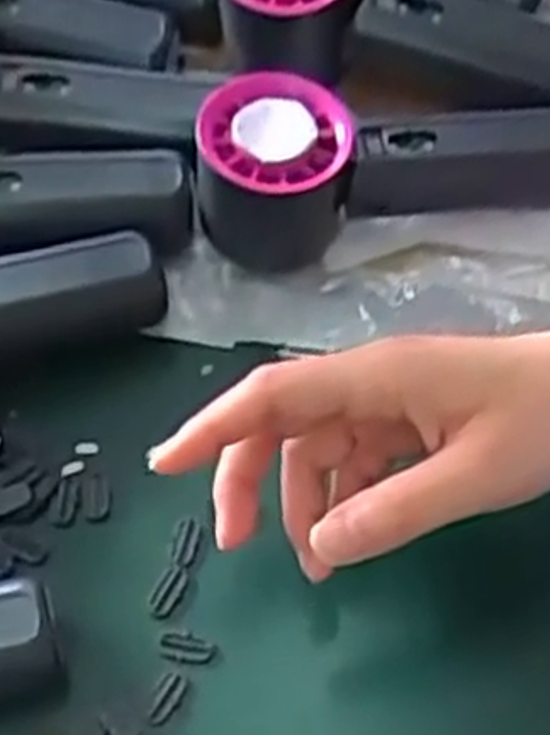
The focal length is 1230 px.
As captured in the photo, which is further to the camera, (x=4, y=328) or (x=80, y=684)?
(x=4, y=328)

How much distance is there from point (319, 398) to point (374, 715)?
124mm

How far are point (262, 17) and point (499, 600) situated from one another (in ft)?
0.828

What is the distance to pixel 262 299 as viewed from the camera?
1.646ft

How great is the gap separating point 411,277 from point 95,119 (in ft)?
0.472

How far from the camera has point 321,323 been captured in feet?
1.620

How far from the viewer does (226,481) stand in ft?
1.287

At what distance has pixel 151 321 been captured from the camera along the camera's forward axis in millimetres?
483

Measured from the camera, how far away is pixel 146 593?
16.99 inches

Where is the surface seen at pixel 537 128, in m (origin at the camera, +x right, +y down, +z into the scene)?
(0.103, -0.093, 0.500)

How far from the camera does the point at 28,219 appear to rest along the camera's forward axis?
0.490m

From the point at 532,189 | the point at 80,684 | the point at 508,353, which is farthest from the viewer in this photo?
the point at 532,189

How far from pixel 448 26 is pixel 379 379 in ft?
0.681

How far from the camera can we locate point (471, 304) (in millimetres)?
495

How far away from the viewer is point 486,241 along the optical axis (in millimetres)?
508

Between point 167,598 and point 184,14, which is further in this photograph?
point 184,14

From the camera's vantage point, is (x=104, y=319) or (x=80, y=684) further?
(x=104, y=319)

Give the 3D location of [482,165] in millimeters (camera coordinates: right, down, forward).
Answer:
(82, -79, 500)

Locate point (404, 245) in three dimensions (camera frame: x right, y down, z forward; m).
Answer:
(0.053, -0.049, 0.510)

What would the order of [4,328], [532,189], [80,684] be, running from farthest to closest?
[532,189] → [4,328] → [80,684]

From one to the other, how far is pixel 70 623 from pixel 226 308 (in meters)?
0.144

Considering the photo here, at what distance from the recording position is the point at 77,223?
0.489 m

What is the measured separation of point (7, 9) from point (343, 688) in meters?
0.320
